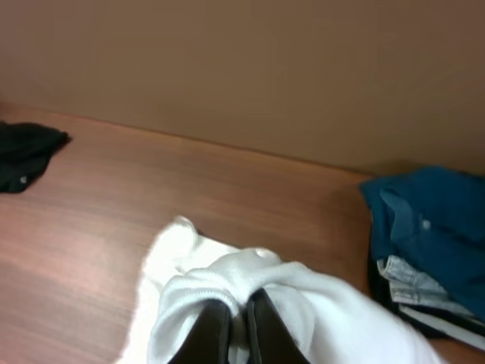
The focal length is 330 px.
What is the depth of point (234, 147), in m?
0.732
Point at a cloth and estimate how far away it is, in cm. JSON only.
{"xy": [457, 220], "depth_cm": 46.3}
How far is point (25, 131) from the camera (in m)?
0.776
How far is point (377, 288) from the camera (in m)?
0.513
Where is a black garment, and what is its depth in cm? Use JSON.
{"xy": [1, 163], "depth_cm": 73.3}
